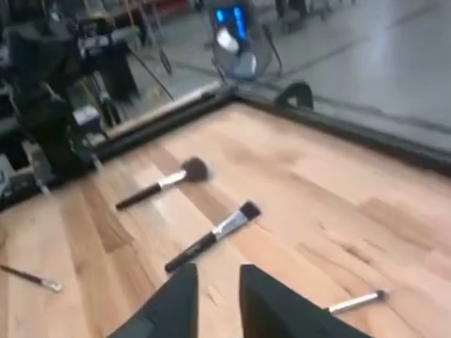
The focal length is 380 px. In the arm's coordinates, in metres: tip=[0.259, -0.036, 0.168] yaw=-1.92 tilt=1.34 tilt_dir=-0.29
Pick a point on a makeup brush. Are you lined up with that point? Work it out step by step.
Makeup brush: at (248, 211)
Going straight down, the gripper lands: below the picture
Error right in the picture ≈ 0.020 m
Error up in the picture ≈ 0.293 m
Picture right, in the arm's axes = (cos(yaw), sin(yaw)) = (cos(-1.92), sin(-1.92)) = (-0.342, -0.940)
Picture up, in the arm's axes = (-sin(yaw), cos(yaw)) = (0.940, -0.342)
Move = error right · picture right + error up · picture up = 0.020 · (-0.342, -0.940) + 0.293 · (0.940, -0.342) = (0.269, -0.119) m
New position = tip + move = (0.259, -0.036) + (0.269, -0.119) = (0.528, -0.155) m
Length of the move = √(0.269² + (-0.119)²) = 0.294 m
Lined up (within 0.02 m)? 0.294 ≥ 0.02, so no
